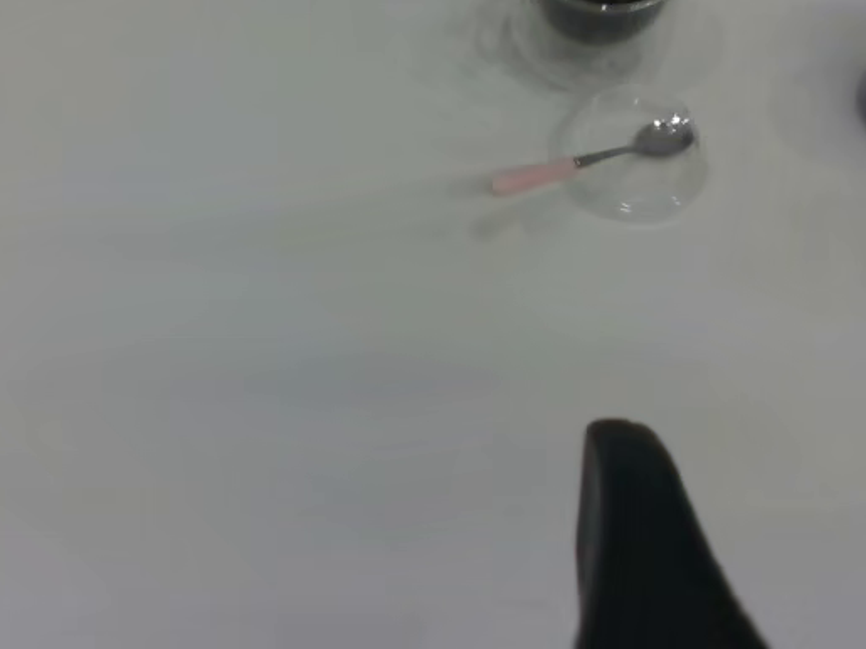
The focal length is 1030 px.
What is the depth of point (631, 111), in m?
0.62
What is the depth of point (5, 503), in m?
0.49
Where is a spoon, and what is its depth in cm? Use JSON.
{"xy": [666, 137], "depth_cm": 60.6}
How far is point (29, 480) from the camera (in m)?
0.50
